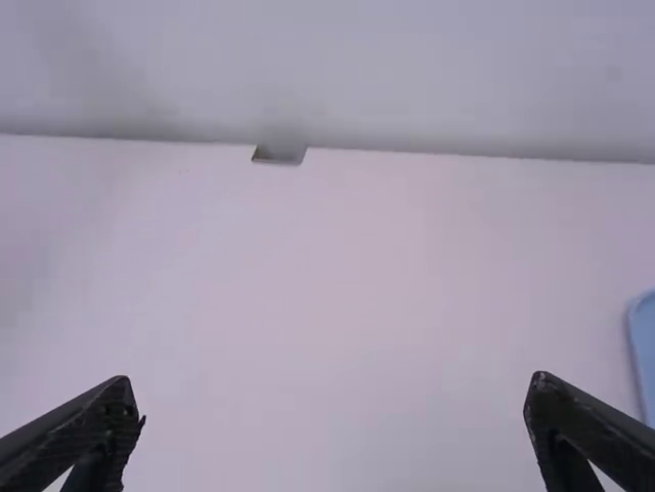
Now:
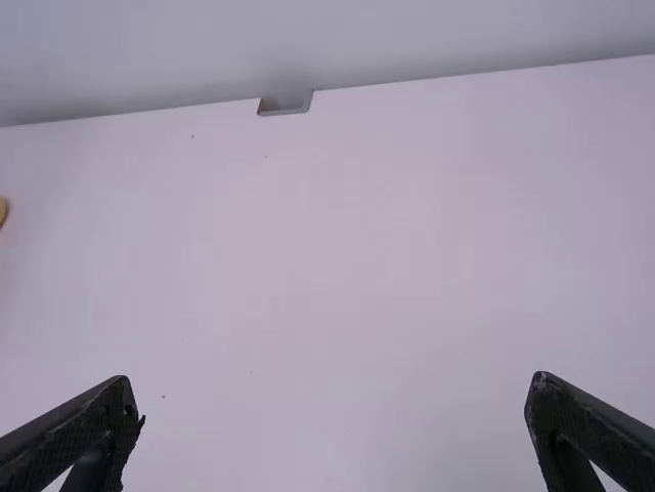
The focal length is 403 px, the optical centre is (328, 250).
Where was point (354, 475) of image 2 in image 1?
out of view
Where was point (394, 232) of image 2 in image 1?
[372, 289]
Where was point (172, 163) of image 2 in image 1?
[160, 195]
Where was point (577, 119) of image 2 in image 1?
[541, 207]
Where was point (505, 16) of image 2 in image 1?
[485, 110]
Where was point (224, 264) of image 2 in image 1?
[202, 302]
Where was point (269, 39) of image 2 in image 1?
[272, 95]
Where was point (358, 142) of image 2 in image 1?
[345, 201]
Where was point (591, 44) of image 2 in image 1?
[554, 144]
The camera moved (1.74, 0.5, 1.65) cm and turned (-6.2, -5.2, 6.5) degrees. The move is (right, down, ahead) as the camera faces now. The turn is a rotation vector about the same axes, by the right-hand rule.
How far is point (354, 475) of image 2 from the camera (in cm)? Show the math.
In image 1: out of view, so can't triangulate
Depth by eye ≈ 26.6 cm
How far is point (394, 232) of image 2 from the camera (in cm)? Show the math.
In image 1: (372, 289)
Lens distortion: small
Corrected for the turn = (372, 289) rotated by (6.2, 5.2, -6.5) degrees = (411, 238)
Disparity in x = 411 - 394 = 17 px
Pixels from centre = 411 - 328 = 83 px
Depth = (focal length × move right - pixels from centre × move ahead) / disparity = (403 × 1.74 - 83 × 1.65) / 17 = (701.22 - 136.95) / 17 = 564.27 / 17 = 33.2 cm
